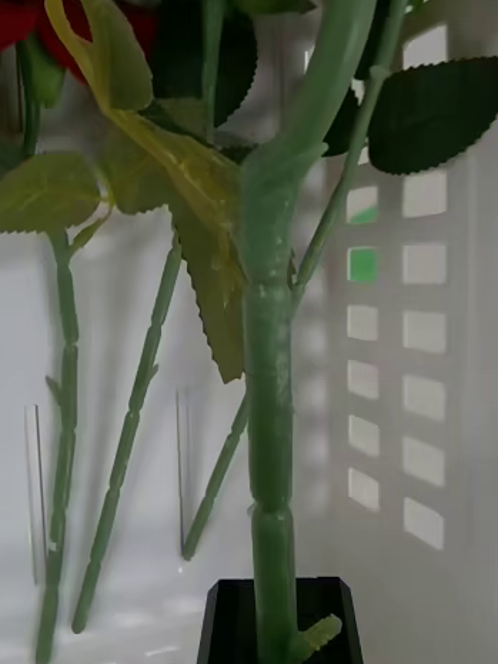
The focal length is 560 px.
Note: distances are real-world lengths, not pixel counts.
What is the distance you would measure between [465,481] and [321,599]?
112mm

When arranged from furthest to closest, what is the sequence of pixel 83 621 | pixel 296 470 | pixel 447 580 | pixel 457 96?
pixel 296 470
pixel 83 621
pixel 447 580
pixel 457 96

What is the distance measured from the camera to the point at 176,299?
23.5cm

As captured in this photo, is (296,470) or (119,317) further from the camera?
(296,470)

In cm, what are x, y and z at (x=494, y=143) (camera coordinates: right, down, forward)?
(7.6, -5.9, 17.0)

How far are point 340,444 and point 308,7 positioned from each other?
0.597ft

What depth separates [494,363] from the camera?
0.582ft

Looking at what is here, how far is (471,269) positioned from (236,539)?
0.515ft

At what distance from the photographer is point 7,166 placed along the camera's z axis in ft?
0.664

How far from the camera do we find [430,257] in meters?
0.200

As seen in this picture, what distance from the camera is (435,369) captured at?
0.661ft

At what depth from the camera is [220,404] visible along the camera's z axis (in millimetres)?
246

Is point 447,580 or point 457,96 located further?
point 447,580

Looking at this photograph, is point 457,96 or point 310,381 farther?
point 310,381

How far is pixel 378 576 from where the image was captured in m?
0.241

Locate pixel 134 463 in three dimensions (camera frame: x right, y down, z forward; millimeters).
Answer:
(-47, 54, 236)

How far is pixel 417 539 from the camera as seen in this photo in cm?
21.8

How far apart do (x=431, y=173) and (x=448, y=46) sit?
4.2cm

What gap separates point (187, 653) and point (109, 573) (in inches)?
1.91

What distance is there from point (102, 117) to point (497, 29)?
14.2 cm

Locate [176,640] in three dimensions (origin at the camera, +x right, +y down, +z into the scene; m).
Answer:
(-0.031, 0.133, 0.245)

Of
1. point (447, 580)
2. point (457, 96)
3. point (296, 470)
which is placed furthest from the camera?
point (296, 470)

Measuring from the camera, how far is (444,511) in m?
0.204
